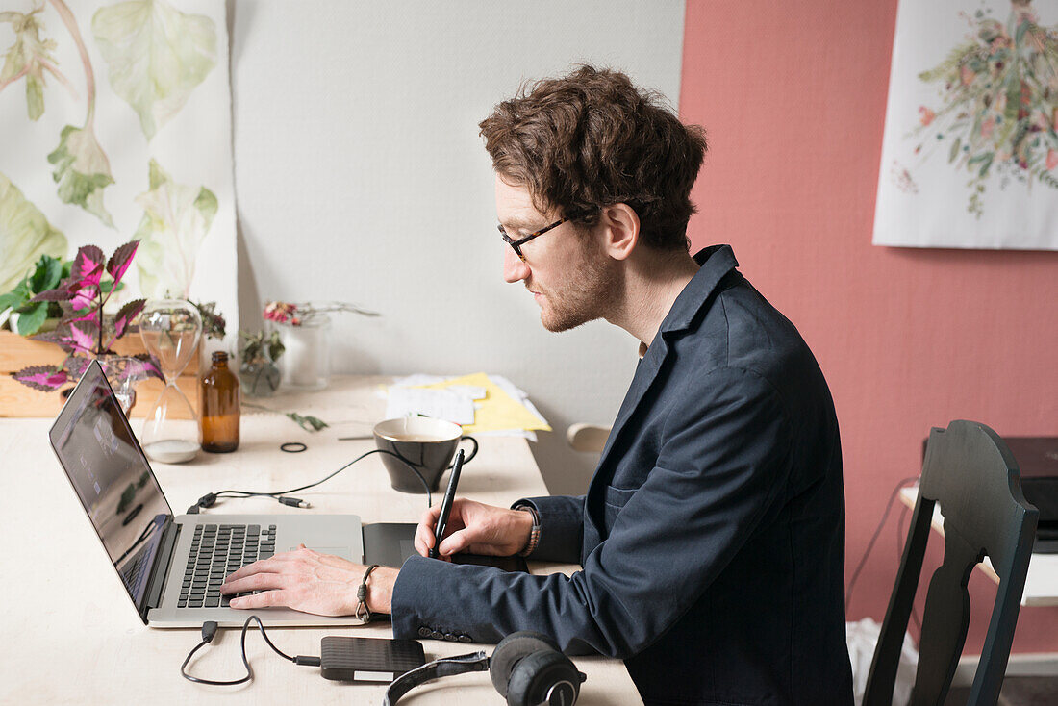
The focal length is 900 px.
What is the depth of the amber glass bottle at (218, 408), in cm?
151.5
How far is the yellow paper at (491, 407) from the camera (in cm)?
186.7
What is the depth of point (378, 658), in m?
0.896
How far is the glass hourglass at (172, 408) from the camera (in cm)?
150.1
